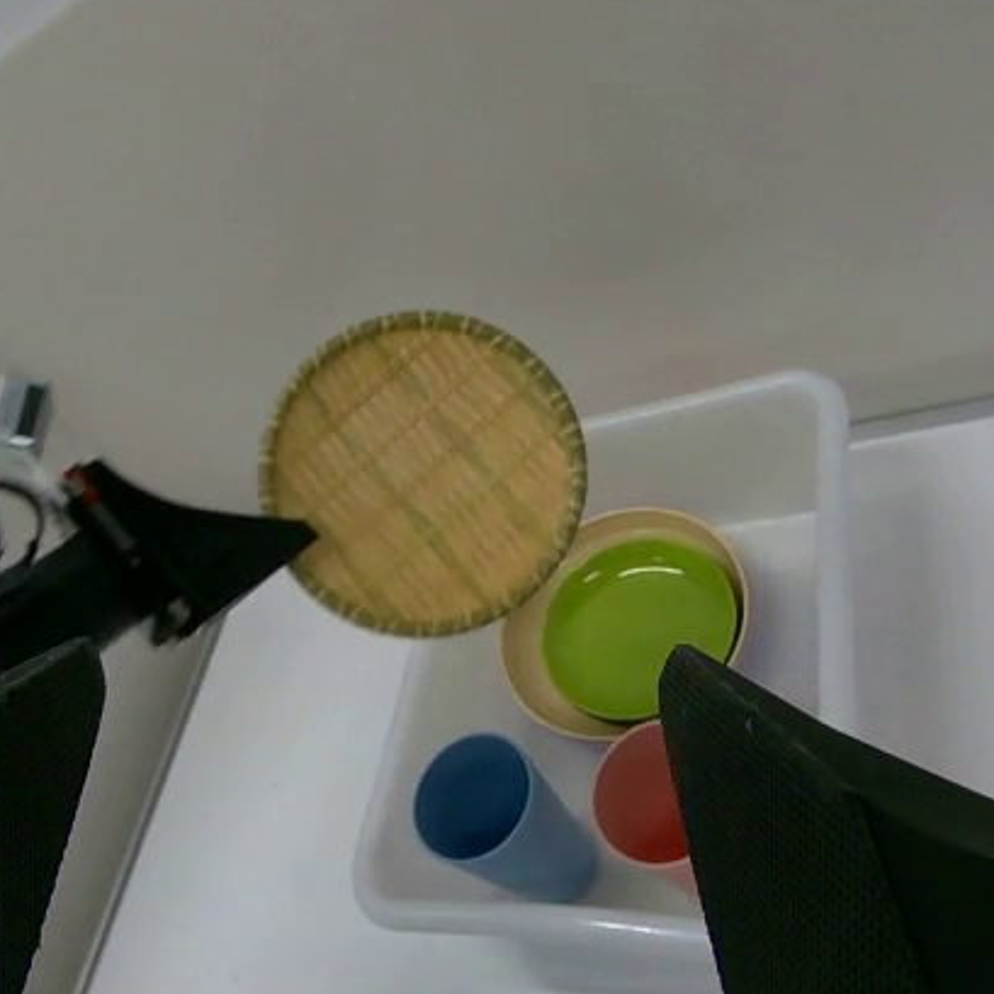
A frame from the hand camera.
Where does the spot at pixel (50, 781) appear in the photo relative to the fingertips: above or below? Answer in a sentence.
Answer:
In the photo, the spot at pixel (50, 781) is below the fingertips.
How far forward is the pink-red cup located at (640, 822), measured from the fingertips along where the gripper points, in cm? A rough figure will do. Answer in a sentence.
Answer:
In the pointing direction, the distance still to close between the jaws and the pink-red cup located at (640, 822) is 15 centimetres.
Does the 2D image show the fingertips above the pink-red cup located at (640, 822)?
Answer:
Yes.
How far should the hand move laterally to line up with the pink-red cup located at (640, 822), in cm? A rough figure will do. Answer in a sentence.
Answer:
Lining my fingers up with the pink-red cup located at (640, 822) takes a sideways move of 13 centimetres right.
